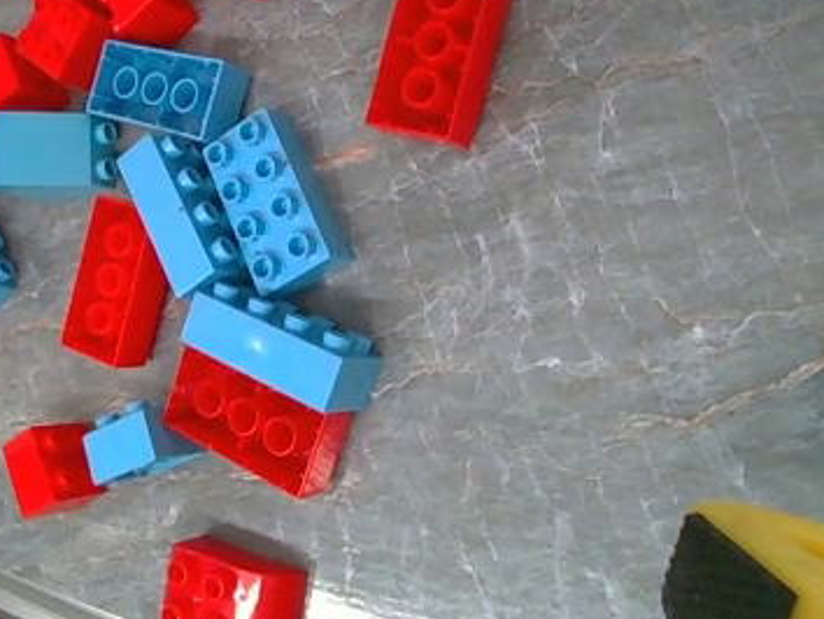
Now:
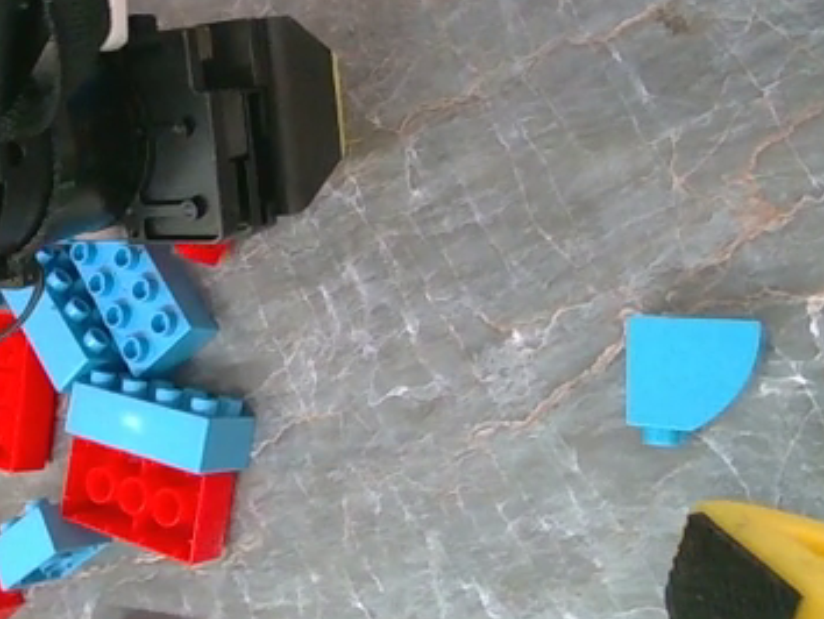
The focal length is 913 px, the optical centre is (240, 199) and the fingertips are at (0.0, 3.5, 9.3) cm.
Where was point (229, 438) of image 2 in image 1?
[356, 379]
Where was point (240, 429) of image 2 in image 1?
[367, 369]
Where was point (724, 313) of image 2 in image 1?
out of view
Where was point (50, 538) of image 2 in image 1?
[151, 444]
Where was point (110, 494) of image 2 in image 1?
[219, 410]
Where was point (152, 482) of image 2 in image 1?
[266, 408]
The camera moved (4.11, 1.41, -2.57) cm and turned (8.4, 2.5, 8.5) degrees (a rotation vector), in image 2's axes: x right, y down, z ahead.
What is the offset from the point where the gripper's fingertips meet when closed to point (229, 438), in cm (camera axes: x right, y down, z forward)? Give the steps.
Same point in image 1: (356, 379)
Lens distortion: small
Without the rotation = (356, 379) rotated by (-8.4, -2.5, -8.5) degrees = (356, 504)
Shift in x = 356 - 229 = 127 px
Pixels from centre = 356 - 240 = 116 px
Depth = (focal length · move right - pixels from centre · move ahead) / shift = (913 · 4.11 - 116 · (-2.57)) / 127 = (3752.43 - (-298.12)) / 127 = 4050.55 / 127 = 31.9 cm
Right of the camera = (x - centre x) · depth / focal length = (229 - 240) · 31.9 / 913 = -0.4 cm
Down from the camera = (y - centre y) · depth / focal length = (438 - 199) · 31.9 / 913 = 8.4 cm
Offset = (right, down, depth) - fingertips = (-0.4, 8.4, 31.9) - (0.0, 3.5, 9.3) = (-0.4, 4.9, 22.6) cm
Would the fingertips close on that exact spot? no
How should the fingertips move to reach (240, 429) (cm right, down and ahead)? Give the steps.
Same point in image 1: (367, 369)
Lens distortion: small
Without the rotation = (367, 369) rotated by (-8.4, -2.5, -8.5) degrees = (365, 492)
Shift in x = 365 - 240 = 125 px
Pixels from centre = 365 - 240 = 125 px
Depth = (focal length · move right - pixels from centre · move ahead) / shift = (913 · 4.11 - 125 · (-2.57)) / 125 = (3752.43 - (-321.25)) / 125 = 4073.68 / 125 = 32.6 cm
Right of the camera = (x - centre x) · depth / focal length = (240 - 240) · 32.6 / 913 = 0.0 cm
Down from the camera = (y - centre y) · depth / focal length = (429 - 199) · 32.6 / 913 = 8.2 cm
Offset = (right, down, depth) - fingertips = (0.0, 8.2, 32.6) - (0.0, 3.5, 9.3) = (0.0, 4.7, 23.3) cm
Would the fingertips close on that exact spot? no
